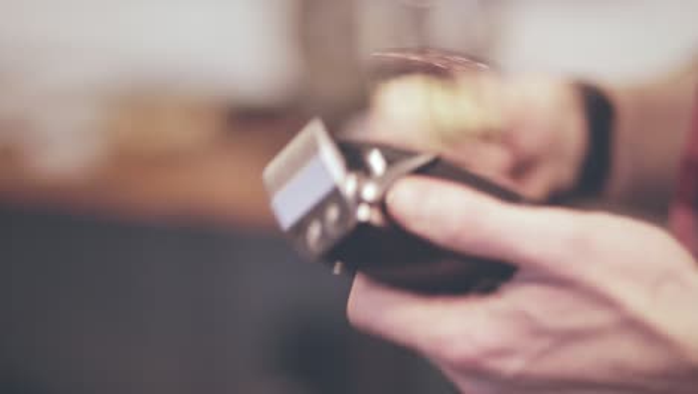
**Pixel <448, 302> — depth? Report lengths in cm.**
About 57.5 cm

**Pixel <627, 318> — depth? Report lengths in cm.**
About 55.3 cm

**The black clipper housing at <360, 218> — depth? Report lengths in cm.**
About 51.7 cm

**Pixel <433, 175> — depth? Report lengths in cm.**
About 55.6 cm

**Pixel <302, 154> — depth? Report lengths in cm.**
About 53.7 cm

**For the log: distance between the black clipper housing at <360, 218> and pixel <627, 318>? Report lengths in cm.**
About 11.3 cm

